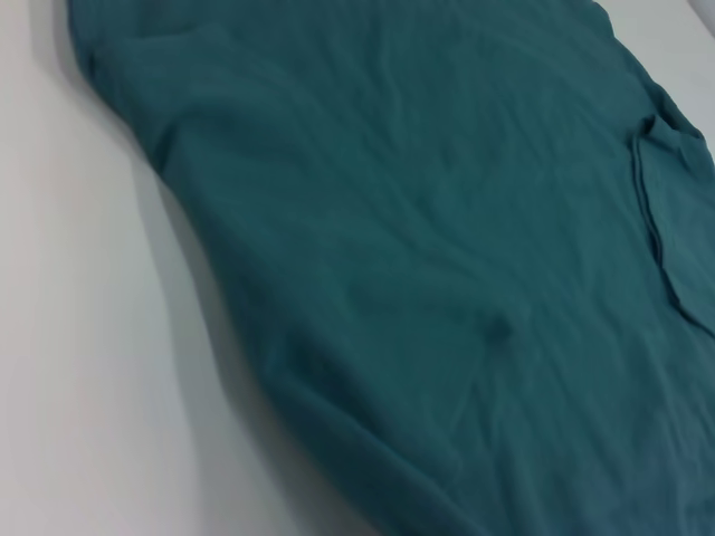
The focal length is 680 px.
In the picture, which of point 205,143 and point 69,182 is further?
point 205,143

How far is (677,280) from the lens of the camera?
1.400 ft

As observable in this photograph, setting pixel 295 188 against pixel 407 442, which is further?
pixel 295 188

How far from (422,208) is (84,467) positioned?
192mm

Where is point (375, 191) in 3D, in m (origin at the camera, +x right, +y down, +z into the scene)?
(0.012, -0.036, 0.303)

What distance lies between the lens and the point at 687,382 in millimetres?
369

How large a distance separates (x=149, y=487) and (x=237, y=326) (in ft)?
0.200

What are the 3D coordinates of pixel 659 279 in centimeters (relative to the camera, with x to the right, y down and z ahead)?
(18.8, 0.4, 41.7)

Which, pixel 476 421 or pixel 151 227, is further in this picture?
pixel 476 421

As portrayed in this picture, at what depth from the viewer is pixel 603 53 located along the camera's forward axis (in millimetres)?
588

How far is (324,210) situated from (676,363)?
22.5cm

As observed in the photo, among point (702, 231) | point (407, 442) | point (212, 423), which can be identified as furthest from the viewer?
point (702, 231)

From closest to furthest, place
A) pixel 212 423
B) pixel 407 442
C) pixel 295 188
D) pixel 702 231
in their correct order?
pixel 212 423 < pixel 407 442 < pixel 295 188 < pixel 702 231

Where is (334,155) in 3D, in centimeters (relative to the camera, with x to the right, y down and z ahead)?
(-0.7, -5.1, 29.9)

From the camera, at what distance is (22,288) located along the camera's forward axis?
191 millimetres

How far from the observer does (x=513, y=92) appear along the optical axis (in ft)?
1.449

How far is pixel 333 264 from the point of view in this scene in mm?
261

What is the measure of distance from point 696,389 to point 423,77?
0.226 metres

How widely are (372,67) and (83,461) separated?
252mm

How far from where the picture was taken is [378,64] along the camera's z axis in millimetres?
362

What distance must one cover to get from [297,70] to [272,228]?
0.326 feet

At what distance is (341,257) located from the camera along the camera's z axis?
0.873ft

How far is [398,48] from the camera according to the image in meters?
0.385
